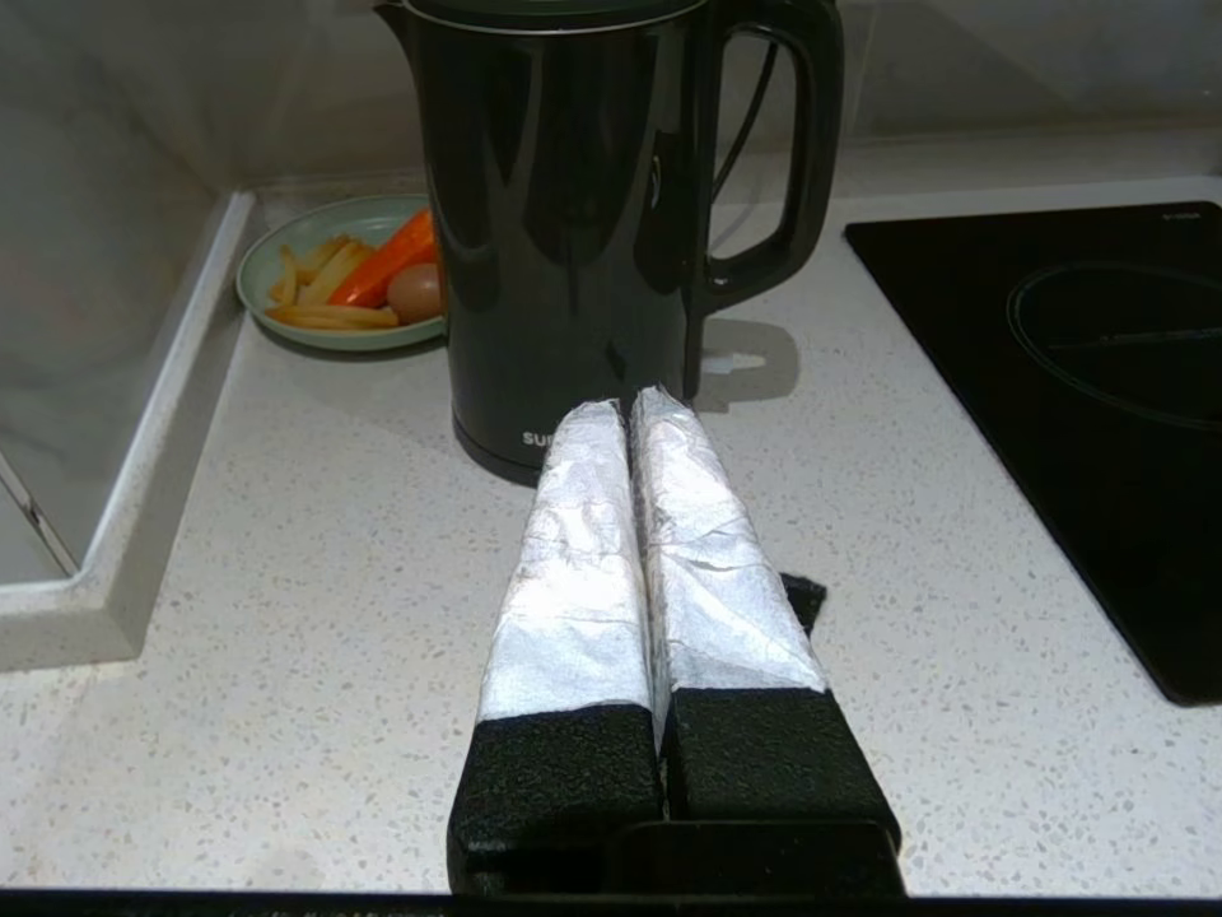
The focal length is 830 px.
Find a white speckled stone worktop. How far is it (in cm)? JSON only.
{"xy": [346, 611], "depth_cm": 40.7}
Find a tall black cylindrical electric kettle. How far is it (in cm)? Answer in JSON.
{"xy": [570, 229], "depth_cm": 36.0}
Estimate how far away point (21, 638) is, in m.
0.372
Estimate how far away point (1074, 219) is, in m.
0.654
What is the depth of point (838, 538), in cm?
43.1
